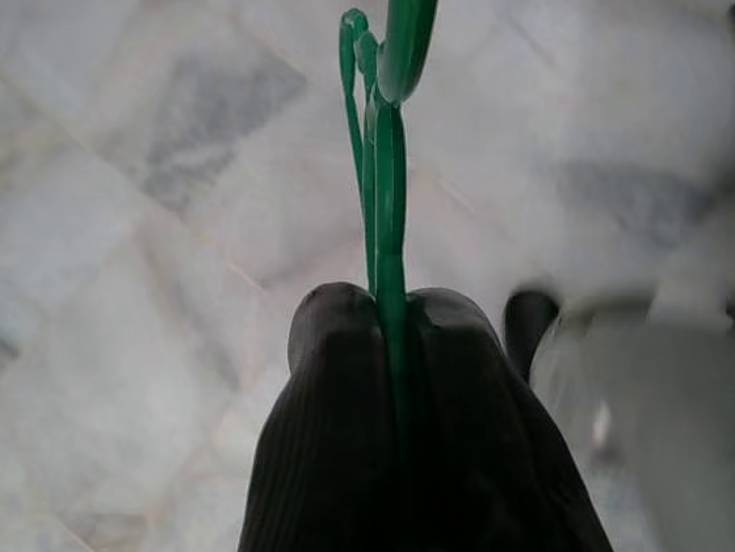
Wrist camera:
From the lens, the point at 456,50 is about 61 cm away.
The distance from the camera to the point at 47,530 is 71 cm.
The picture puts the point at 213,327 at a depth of 67 cm.
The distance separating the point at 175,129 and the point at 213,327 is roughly 26 cm.
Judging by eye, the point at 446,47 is 61 cm from the camera.
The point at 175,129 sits 67 cm from the camera.
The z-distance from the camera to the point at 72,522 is 70 cm.
